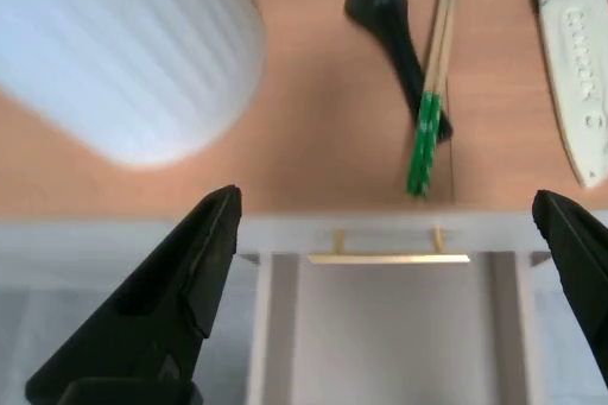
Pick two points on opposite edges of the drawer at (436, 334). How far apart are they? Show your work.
Physical size ≈ 33.6 cm
Opposite edges: (254, 335), (536, 334)
Apparent size = √((536 - 254)² + (335 - 334)²) = 282 px
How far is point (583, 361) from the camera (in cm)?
87.2
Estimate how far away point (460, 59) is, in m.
0.279
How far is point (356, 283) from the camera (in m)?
0.635
